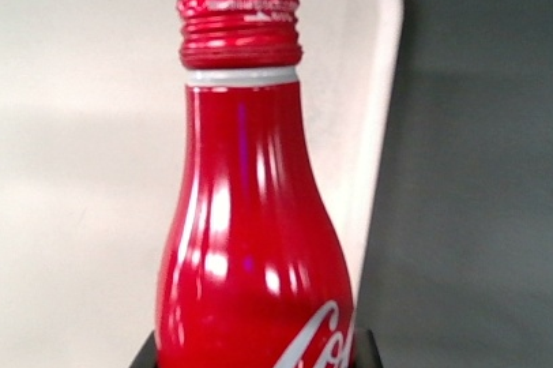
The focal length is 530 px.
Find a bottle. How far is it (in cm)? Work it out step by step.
Position in the image: (256, 310)
Opposite edges: (166, 242), (338, 242)
Size in pixels = 338 − 166 = 172 px
Real size ≈ 3.8 cm
Depth = focal length × real size ÷ size in pixels = 530 × 3.8 ÷ 172 = 11.7 cm
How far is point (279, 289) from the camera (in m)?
0.11
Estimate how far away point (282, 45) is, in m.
0.11
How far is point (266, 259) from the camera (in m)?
0.11
